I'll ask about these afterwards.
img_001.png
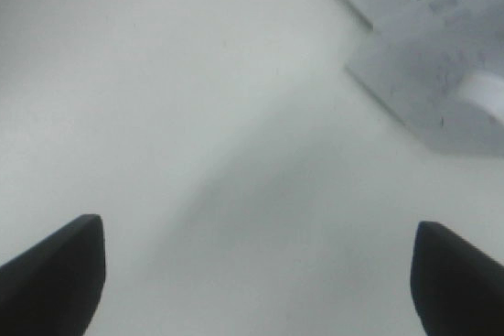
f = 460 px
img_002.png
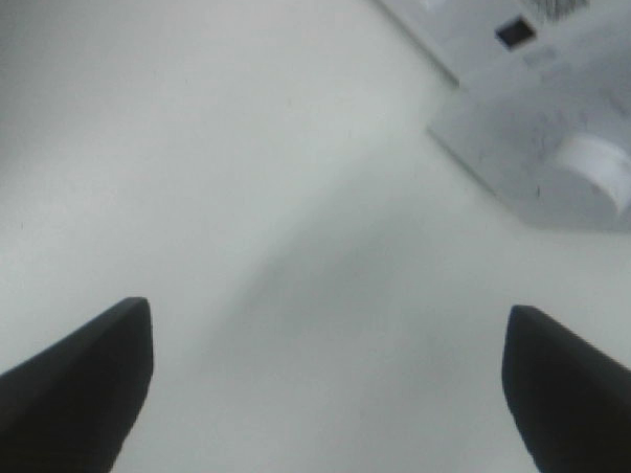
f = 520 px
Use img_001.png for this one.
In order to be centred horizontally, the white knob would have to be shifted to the left.
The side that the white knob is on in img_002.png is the right.
